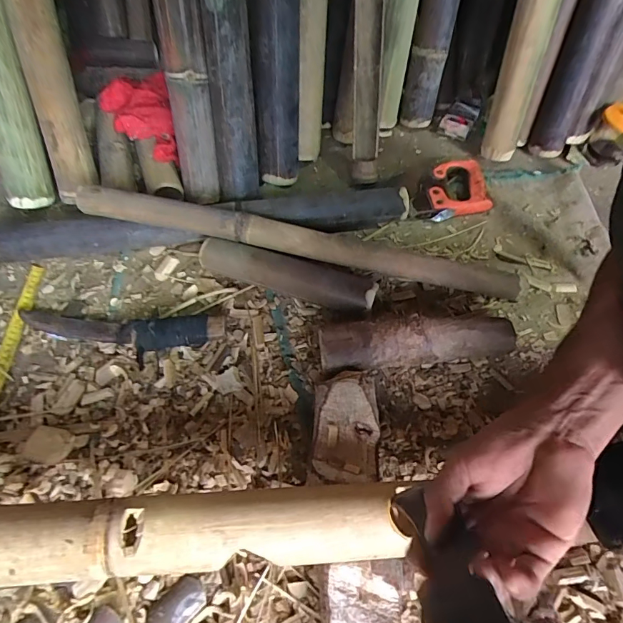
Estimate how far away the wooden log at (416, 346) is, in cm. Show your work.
Edge pixels: (319, 346), (516, 334)
Physical size ~ 26.2 cm
Size in pixels = sqrt((516 - 319)**2 + (346 - 334)**2) = 197 px
Focal length ~ 410 px
Depth = focal length * physical size / size in pixels = 410 * 26.2 / 197 = 54.5 cm
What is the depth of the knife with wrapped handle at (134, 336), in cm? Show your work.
Edge pixels: (24, 322), (224, 327)
Physical size ~ 27.8 cm
Size in pixels = sqrt((224 - 24)**2 + (327 - 322)**2) = 200 px
Depth = focal length * physical size / size in pixels = 410 * 27.8 / 200 = 57.0 cm
